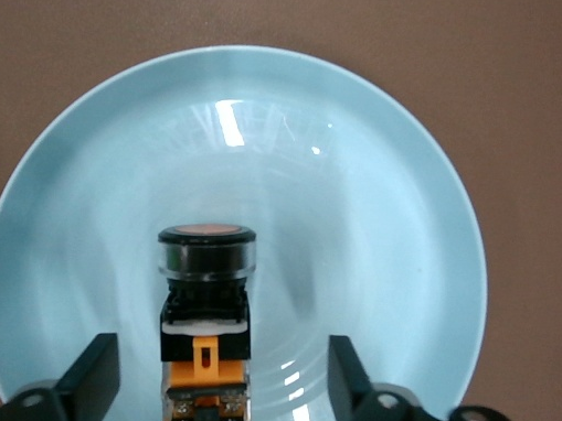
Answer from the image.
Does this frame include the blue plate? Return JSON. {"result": true}
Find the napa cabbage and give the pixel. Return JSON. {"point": null}
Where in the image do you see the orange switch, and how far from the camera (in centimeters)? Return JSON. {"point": [205, 308], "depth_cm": 14}
